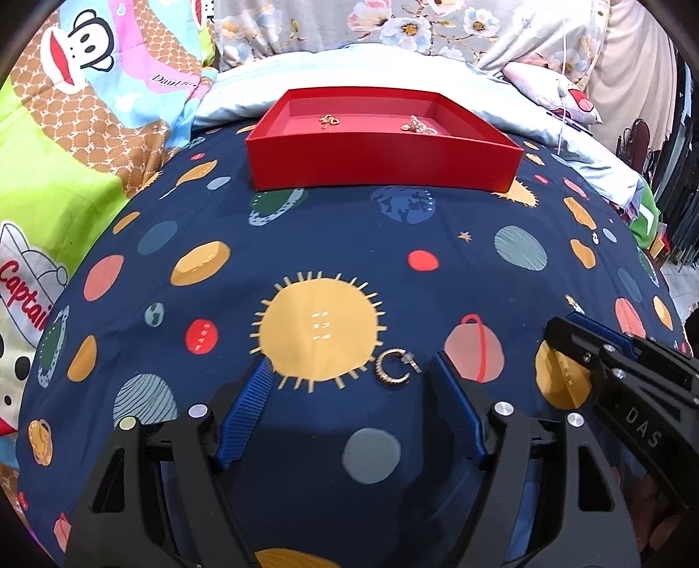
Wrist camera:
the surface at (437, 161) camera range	8 inches
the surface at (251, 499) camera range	3 inches
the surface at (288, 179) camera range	8 inches
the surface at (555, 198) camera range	9 inches
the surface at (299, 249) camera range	7 inches
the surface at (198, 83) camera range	16 inches
